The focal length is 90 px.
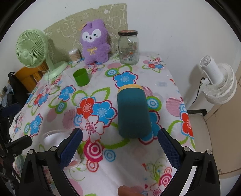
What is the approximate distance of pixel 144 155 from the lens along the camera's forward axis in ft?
0.533

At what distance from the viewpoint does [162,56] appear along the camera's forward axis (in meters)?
0.448

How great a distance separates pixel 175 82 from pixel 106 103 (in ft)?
1.896

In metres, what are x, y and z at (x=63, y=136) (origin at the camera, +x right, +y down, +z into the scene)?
(-0.109, 0.066, 0.147)

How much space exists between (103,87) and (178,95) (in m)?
0.242

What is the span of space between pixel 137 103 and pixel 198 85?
2.432ft

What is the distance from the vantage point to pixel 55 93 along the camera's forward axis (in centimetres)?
30.9

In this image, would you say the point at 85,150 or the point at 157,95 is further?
the point at 157,95

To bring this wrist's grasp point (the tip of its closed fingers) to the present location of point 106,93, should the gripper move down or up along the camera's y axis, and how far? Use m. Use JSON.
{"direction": "up", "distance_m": 0.065}

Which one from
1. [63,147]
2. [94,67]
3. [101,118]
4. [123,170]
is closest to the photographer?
[63,147]

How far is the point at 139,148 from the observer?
0.569 ft

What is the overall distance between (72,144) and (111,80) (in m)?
0.259

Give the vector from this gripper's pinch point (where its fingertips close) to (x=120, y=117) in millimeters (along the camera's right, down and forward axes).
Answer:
(0, -9, 49)

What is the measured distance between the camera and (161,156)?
15.4 cm

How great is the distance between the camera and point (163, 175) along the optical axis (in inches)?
5.05

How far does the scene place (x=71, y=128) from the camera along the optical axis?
21.2 centimetres

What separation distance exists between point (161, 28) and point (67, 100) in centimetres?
52.8

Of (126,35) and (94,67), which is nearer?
(126,35)

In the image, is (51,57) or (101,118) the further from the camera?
(51,57)

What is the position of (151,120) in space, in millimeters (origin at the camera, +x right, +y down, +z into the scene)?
(76, 41, 210)

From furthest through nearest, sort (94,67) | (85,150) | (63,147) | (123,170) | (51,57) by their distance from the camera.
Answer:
(51,57)
(94,67)
(85,150)
(123,170)
(63,147)

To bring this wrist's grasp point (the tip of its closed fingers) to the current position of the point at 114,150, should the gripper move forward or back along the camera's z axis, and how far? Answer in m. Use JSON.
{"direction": "forward", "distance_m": 0.045}

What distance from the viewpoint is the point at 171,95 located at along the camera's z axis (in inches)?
9.78

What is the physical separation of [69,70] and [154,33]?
472mm

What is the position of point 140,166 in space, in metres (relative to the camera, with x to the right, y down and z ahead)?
(0.040, 0.126, 0.149)

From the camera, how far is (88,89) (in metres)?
0.297

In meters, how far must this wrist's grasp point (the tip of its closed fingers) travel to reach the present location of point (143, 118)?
0.054
